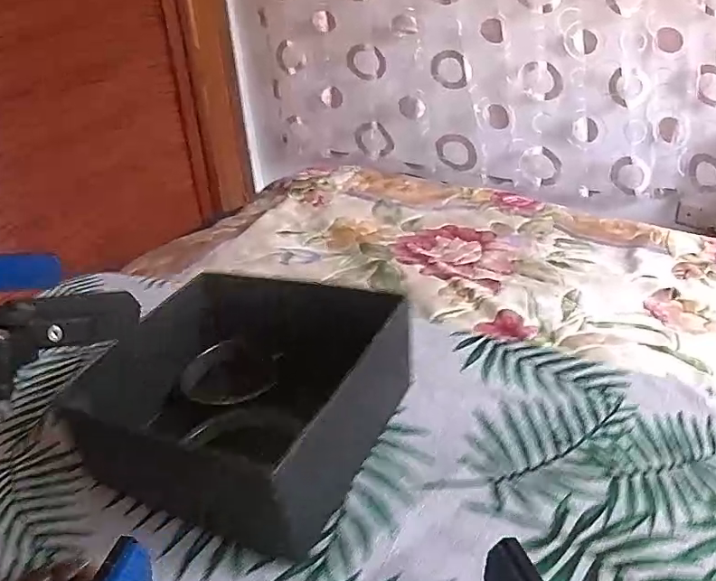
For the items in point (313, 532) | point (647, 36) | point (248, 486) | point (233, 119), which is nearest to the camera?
point (248, 486)

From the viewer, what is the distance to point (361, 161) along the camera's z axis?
227.9 centimetres

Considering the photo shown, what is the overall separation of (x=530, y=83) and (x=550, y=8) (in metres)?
0.30

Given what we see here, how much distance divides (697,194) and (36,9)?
80.00 inches

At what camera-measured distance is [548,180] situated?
6.520 feet

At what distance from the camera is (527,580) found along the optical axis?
92 mm

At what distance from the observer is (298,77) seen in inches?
86.50

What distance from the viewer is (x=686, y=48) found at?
1.53m

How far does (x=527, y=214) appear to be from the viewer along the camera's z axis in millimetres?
1294

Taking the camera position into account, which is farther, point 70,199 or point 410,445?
point 70,199

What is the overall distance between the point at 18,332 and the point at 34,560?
140mm

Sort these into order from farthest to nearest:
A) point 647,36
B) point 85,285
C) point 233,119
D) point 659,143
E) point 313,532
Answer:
point 233,119, point 659,143, point 647,36, point 85,285, point 313,532

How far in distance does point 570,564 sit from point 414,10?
205.7 centimetres

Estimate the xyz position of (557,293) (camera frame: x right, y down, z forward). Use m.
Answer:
(0.361, -0.006, 0.971)

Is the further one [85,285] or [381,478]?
[85,285]

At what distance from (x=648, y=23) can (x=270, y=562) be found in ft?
6.54

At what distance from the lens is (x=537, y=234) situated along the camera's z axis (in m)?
1.21

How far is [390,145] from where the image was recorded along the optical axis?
219.5cm

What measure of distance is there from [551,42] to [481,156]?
53.0 centimetres

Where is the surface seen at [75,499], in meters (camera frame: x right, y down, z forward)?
(-0.145, 0.102, 0.243)

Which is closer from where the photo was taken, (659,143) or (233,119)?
(659,143)

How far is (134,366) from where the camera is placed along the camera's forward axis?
0.898 ft

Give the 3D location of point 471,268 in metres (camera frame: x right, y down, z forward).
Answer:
(0.218, -0.046, 1.065)
